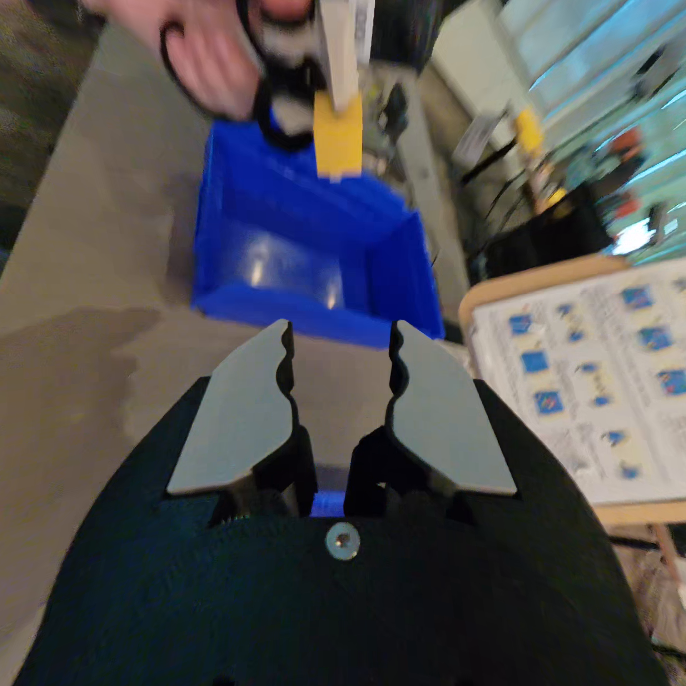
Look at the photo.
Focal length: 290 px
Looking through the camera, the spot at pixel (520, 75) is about 14.3 feet away.
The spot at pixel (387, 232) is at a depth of 1.6 feet.
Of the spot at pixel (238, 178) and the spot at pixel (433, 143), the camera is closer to the spot at pixel (238, 178).
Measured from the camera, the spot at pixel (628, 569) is 9.9 feet away.
